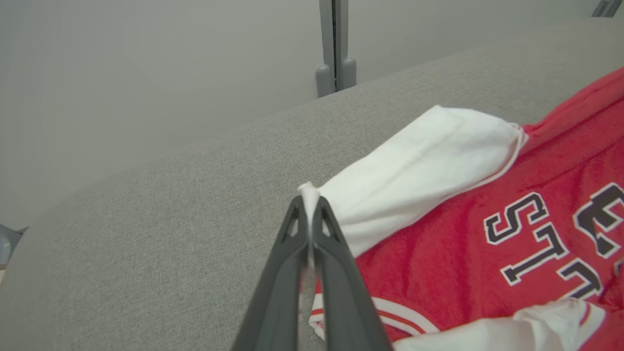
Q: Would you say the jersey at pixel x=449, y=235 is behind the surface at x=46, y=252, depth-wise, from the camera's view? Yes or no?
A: No
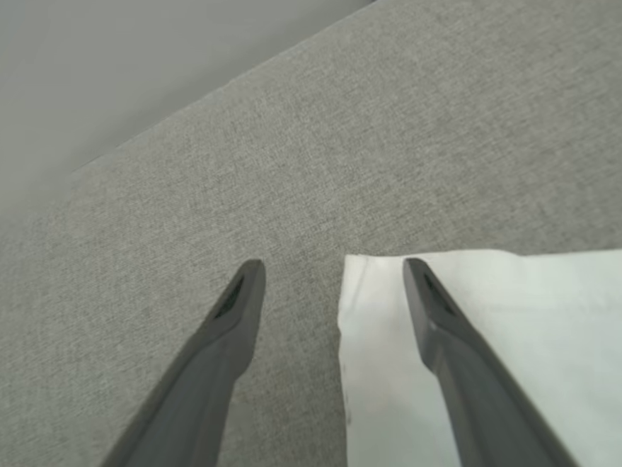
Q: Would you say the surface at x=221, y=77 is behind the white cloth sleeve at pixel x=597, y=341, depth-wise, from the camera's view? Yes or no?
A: Yes
